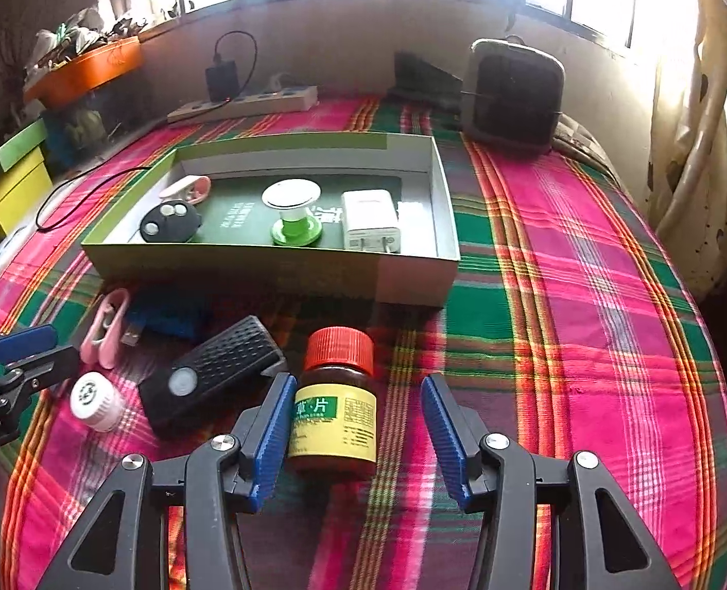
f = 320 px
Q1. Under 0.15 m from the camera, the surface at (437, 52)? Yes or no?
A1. No

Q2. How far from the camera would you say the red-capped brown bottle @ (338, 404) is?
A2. About 0.101 m

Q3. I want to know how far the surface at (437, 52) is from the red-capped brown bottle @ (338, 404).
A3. About 0.522 m

